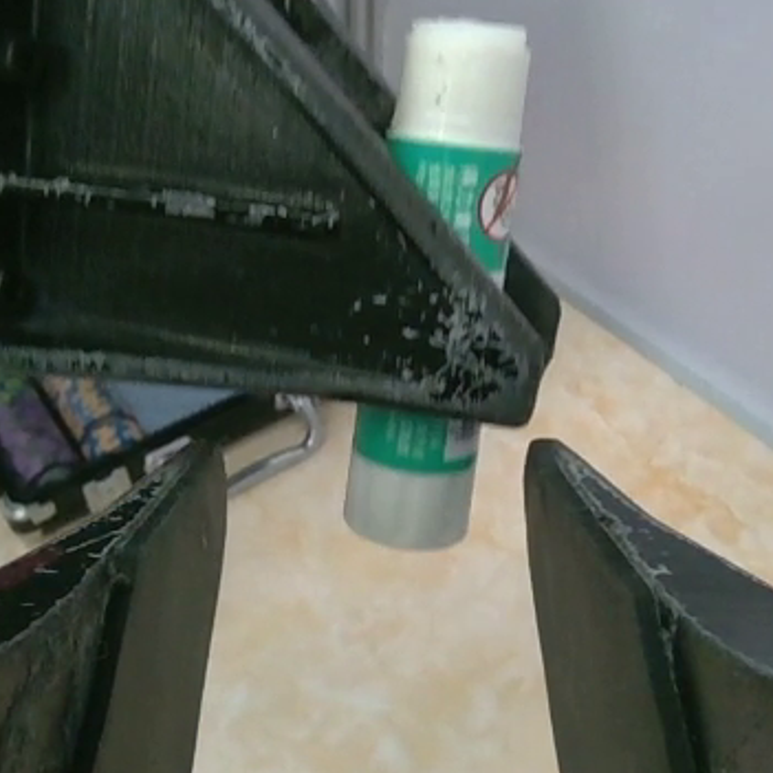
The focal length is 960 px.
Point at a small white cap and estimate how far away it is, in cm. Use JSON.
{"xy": [467, 58], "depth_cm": 12.7}
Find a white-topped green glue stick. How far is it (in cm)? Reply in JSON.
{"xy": [456, 131], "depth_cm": 12.8}
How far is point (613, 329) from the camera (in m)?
0.760
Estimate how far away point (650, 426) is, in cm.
68.2
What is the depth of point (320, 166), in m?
0.124
